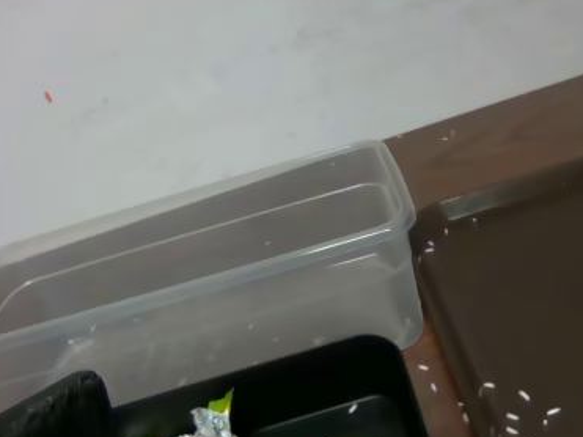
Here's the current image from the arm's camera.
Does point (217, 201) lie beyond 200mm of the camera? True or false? true
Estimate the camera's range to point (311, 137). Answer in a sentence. Judging by eye, point (311, 137) is 610mm from the camera.
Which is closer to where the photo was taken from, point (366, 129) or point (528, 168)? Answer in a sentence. Between point (366, 129) and point (528, 168), the lens is nearest to point (528, 168).
